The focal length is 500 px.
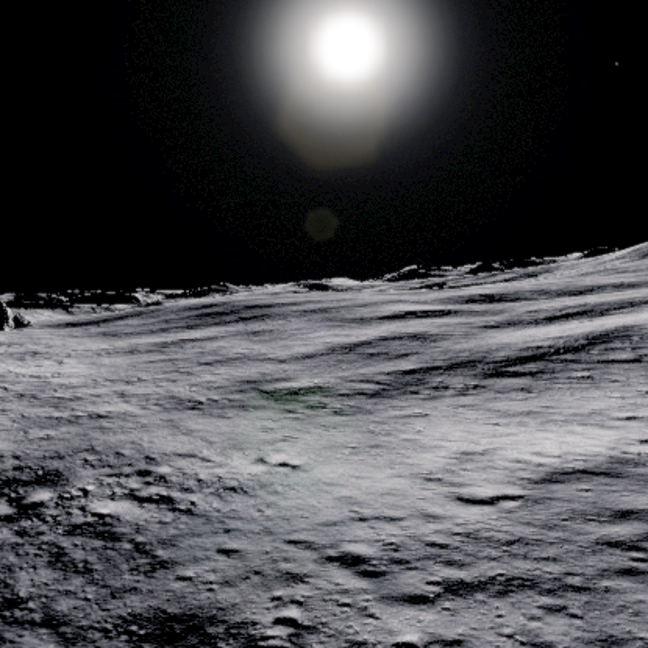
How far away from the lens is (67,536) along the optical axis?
16.4m

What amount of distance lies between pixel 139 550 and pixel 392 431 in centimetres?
1204

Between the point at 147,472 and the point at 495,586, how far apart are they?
14.5m

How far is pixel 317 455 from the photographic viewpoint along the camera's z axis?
21.5 m

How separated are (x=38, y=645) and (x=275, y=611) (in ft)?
17.3

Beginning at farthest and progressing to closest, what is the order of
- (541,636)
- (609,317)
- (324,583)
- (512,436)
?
(609,317) → (512,436) → (324,583) → (541,636)

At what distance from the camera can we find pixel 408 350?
43.3 m

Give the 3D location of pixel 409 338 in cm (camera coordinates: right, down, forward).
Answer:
(842, 124, 4973)

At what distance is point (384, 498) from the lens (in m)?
16.8

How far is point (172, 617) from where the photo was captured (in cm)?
1216

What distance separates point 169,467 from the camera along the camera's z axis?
70.4ft

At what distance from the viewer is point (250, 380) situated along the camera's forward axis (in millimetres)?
36953

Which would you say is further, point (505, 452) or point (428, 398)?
point (428, 398)

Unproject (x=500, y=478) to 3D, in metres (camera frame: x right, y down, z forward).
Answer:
(5.84, 5.05, 17.32)

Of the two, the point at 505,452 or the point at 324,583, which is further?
the point at 505,452

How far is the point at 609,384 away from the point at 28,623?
85.9 ft

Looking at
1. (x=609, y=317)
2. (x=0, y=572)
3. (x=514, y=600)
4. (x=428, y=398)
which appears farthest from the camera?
(x=609, y=317)

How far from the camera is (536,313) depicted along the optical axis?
58433mm

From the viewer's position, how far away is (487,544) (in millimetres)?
13461

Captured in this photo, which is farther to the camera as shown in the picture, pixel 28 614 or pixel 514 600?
pixel 28 614

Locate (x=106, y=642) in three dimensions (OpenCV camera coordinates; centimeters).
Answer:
(-474, 688, 1161)

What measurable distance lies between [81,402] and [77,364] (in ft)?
64.9

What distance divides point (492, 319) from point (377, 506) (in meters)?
46.3
